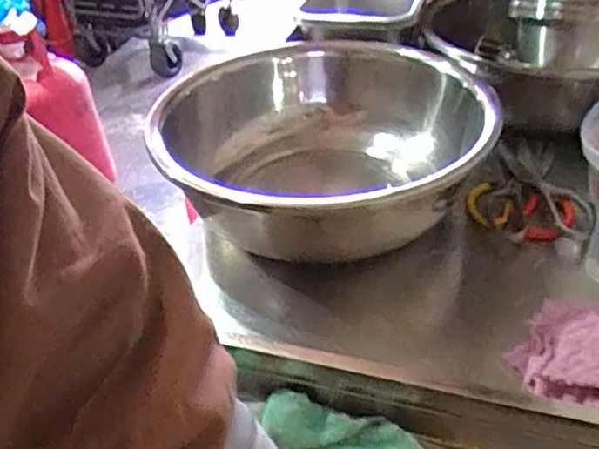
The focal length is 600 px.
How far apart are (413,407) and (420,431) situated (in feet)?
0.080

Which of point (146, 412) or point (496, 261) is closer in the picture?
point (146, 412)

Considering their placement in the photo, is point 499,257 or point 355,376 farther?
point 499,257

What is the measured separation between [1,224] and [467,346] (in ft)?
1.516

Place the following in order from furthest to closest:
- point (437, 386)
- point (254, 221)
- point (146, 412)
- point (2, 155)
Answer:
point (254, 221) > point (437, 386) > point (146, 412) > point (2, 155)

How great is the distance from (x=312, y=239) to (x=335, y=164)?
0.822 feet

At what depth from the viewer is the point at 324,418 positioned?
53.0cm

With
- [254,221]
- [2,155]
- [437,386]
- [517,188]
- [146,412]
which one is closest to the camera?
[2,155]

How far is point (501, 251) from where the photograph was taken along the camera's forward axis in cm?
65.9

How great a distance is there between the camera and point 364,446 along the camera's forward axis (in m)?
0.520

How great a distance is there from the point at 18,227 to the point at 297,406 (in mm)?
375

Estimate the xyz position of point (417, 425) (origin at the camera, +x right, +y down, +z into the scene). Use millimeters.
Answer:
(103, 175, 523)

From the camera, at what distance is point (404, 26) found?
892 millimetres

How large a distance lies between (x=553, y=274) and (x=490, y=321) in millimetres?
93

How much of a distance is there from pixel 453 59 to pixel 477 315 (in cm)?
39.1

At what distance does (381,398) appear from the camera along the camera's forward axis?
1.723 ft

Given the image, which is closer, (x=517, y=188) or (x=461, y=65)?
(x=517, y=188)

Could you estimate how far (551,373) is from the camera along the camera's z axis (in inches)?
19.67

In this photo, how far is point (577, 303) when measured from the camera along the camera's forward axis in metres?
0.569

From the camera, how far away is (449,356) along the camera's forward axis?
0.565 m

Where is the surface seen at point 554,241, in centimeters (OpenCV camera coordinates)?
(27.9, 1.9, 65.6)

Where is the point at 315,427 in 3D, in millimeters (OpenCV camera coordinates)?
(14, 180, 530)

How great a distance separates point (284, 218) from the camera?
0.627 m
